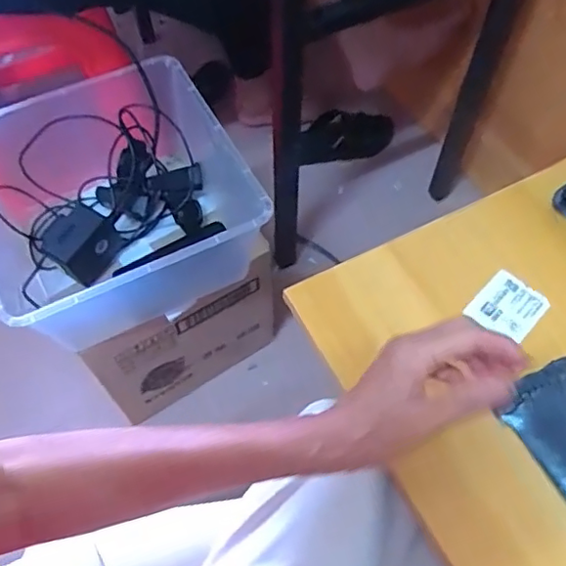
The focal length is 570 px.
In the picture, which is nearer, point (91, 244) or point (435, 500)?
point (435, 500)

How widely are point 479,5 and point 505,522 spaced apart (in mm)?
887

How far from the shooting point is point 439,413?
320 mm

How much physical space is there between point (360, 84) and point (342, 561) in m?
0.945

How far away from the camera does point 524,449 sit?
41.4cm

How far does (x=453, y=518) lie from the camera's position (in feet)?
1.356

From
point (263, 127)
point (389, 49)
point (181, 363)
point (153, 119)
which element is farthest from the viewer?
point (263, 127)

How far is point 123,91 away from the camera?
0.737m

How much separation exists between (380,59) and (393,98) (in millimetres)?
95

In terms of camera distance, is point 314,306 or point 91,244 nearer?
point 314,306

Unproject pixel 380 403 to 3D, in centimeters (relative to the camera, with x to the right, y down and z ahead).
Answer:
(5.6, 6.9, 32.7)

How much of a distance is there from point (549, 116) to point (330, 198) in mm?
461

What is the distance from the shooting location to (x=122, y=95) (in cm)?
73.8

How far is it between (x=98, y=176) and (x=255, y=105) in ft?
1.878

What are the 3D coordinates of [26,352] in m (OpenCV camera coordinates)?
(-0.534, 0.145, 1.185)

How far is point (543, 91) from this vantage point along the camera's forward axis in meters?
0.916

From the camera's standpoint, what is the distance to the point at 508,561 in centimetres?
39.1

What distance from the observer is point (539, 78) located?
918 millimetres

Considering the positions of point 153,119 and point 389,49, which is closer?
point 153,119

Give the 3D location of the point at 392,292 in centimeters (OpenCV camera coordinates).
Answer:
(9.5, 0.9, 50.0)

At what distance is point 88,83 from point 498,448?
2.043 ft

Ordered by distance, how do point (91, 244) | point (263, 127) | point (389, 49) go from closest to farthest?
1. point (91, 244)
2. point (389, 49)
3. point (263, 127)

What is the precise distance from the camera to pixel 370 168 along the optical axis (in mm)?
1229
